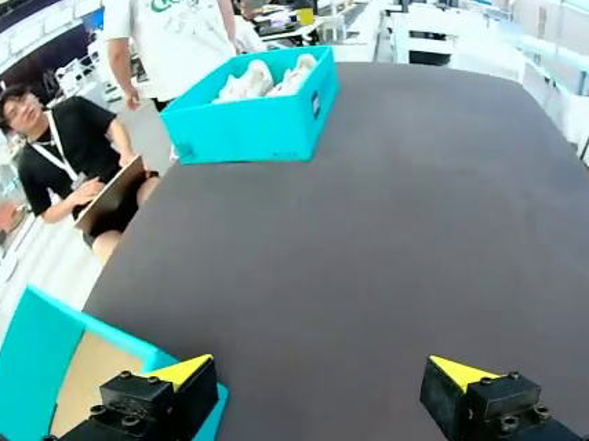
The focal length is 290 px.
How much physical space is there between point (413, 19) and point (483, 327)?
2.096 meters

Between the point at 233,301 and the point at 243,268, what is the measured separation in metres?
0.052

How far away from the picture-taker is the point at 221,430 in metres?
0.254

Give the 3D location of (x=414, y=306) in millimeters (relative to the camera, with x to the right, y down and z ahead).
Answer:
(142, 101, 315)

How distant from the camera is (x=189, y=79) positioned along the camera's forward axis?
1.045m

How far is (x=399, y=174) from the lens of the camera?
1.569 feet

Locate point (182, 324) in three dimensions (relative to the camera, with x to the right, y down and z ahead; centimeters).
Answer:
(-15.3, 13.6, 35.6)

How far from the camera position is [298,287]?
0.365 metres

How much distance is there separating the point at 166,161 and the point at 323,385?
243.0 cm

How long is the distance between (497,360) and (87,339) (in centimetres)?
57.9

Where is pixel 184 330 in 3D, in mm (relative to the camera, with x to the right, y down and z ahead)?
(-150, 141, 350)

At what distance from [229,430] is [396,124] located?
0.632m

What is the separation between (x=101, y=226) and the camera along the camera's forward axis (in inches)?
34.51

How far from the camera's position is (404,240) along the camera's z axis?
38.3cm

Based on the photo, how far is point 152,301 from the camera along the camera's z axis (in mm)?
391

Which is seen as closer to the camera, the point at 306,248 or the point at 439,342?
the point at 439,342

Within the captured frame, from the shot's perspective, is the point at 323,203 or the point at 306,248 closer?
the point at 306,248

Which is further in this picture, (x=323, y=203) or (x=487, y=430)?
(x=323, y=203)

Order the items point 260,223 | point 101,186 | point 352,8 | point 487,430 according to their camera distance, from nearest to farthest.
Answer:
point 487,430
point 260,223
point 101,186
point 352,8

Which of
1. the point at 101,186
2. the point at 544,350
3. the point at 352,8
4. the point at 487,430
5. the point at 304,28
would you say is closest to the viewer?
the point at 487,430

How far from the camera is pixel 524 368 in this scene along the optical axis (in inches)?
8.83

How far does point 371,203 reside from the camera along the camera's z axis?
44.1 centimetres

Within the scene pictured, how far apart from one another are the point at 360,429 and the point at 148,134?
11.084 ft
